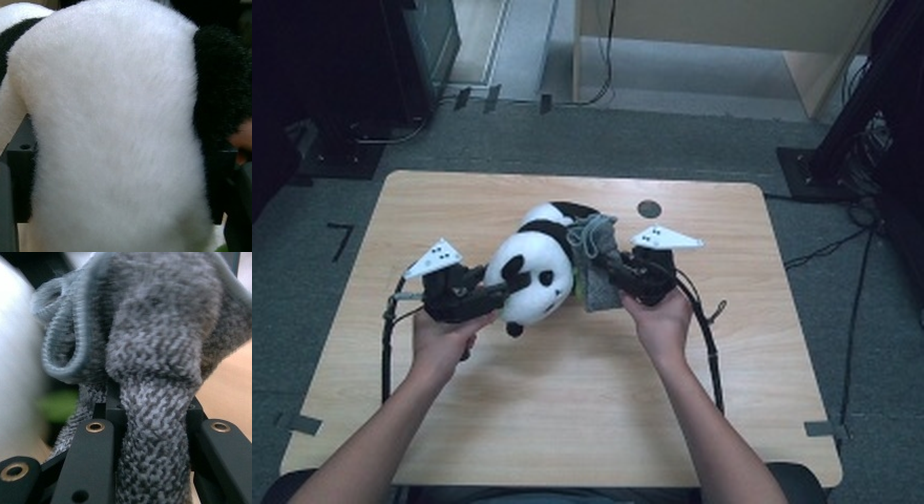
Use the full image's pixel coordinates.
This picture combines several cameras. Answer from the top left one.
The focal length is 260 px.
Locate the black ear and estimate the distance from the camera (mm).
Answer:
(224, 92), 72 mm

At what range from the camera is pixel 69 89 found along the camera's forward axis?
0.246 feet

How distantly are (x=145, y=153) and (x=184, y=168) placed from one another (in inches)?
0.47

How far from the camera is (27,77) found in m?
0.08

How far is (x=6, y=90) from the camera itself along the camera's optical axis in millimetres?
90

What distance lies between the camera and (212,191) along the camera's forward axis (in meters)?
0.08

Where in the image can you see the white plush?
(116, 128)

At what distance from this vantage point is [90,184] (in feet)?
0.24

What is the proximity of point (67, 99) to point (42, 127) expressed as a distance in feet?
0.04

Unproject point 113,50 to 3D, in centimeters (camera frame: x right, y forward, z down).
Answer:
(-0.4, 7.5, -2.2)

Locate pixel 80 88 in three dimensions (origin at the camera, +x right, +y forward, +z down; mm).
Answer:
(-13, 75, -11)

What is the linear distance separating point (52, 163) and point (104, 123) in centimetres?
1.9

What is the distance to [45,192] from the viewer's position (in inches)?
2.93

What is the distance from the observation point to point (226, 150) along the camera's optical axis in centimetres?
7.7

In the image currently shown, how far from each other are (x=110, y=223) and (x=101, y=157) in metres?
0.02

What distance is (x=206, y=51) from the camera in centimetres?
7.7
